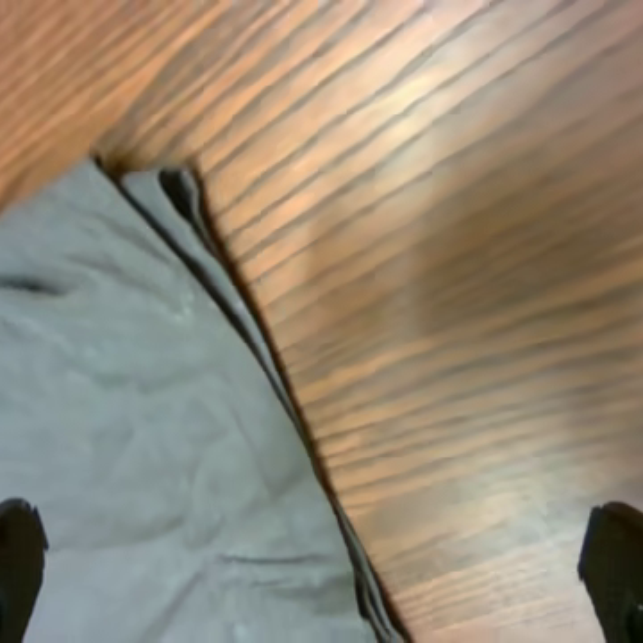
gap fingertips the grey fabric @ (45,365):
7 inches.
